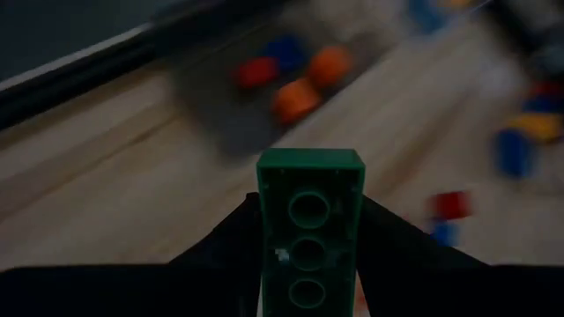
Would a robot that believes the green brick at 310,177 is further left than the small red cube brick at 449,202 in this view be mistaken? no
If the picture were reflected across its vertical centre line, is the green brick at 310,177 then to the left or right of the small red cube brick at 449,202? right
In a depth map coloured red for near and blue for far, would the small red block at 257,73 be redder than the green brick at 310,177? no
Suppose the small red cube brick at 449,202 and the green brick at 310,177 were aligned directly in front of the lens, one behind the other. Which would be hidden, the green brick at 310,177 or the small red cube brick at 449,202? the small red cube brick
